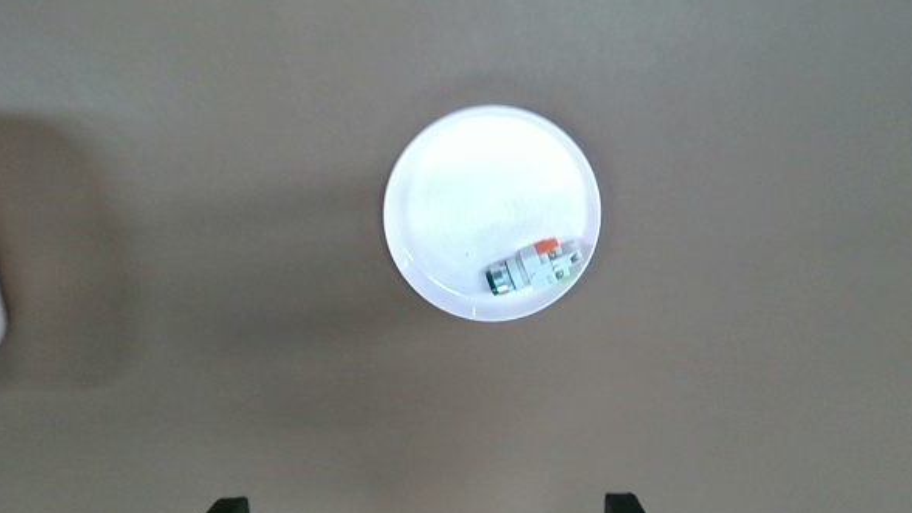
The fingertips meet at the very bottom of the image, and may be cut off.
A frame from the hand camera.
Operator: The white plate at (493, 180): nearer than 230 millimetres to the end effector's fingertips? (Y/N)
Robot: N
